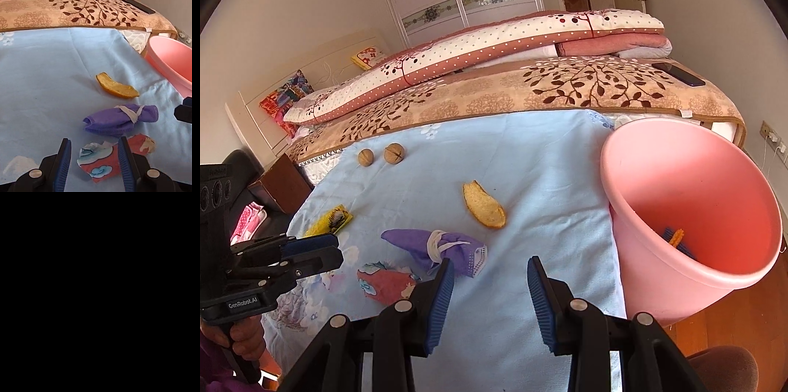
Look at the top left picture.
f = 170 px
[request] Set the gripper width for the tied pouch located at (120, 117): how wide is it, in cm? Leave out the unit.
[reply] 3
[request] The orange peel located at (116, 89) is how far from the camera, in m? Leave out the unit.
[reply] 0.25
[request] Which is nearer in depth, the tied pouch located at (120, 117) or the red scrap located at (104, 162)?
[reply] red scrap
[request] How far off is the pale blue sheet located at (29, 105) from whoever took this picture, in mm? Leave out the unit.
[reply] 204
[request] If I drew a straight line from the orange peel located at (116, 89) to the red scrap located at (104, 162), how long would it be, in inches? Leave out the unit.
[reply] 5
